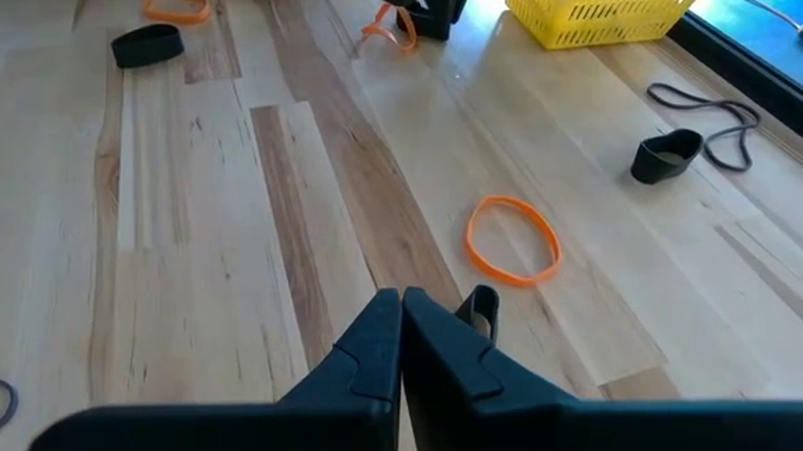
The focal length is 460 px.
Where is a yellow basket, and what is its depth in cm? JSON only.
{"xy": [575, 10], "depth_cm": 37.4}
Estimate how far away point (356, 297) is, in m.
0.241
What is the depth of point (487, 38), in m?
0.417
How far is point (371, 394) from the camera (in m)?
0.059
